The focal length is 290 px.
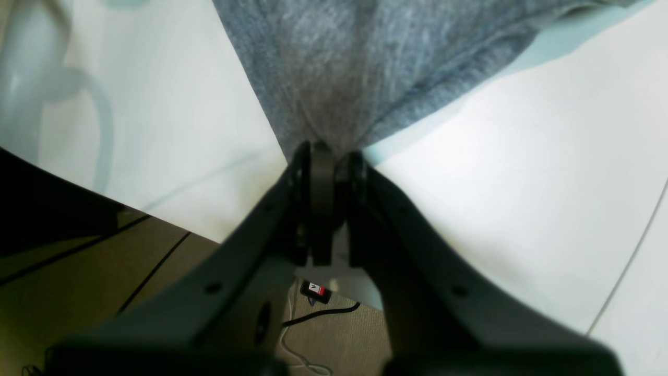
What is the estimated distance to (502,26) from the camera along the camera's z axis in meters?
0.11

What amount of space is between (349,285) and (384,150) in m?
0.08

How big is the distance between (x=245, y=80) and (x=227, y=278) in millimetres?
120

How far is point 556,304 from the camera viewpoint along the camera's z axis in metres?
0.14

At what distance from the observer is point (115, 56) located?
0.540 ft

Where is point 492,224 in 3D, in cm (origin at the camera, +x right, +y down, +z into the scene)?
(7.6, 1.7, 13.8)

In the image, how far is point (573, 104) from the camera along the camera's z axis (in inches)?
4.81

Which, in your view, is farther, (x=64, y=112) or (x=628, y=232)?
(x=64, y=112)

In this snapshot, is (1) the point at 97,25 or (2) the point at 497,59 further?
(1) the point at 97,25

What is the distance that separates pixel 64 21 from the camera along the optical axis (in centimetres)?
16.7

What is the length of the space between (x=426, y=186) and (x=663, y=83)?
0.334 ft

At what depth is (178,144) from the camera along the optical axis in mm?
167

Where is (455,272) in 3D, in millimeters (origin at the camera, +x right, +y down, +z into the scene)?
(26, 18, 62)

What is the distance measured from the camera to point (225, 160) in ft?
0.53

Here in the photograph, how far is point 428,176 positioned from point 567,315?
0.10m

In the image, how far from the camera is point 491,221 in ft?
0.45

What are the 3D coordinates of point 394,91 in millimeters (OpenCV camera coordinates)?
(24, -38, 114)

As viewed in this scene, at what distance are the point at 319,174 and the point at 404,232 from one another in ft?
0.12

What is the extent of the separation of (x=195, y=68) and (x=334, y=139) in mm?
96

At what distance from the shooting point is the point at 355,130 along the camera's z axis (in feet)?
0.38

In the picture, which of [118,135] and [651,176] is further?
[118,135]
